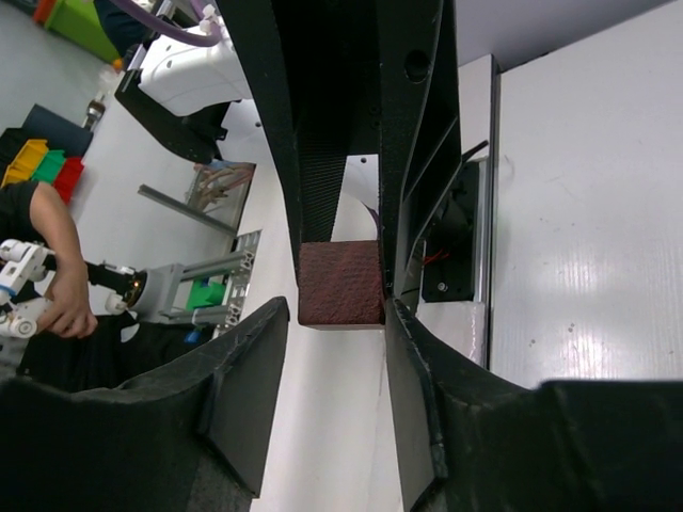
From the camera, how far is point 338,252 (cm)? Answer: 15.2
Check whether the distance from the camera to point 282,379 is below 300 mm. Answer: no
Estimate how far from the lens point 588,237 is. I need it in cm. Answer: 44.9
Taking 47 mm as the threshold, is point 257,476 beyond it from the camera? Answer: yes
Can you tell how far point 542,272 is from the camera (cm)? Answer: 46.8
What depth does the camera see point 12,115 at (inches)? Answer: 81.5
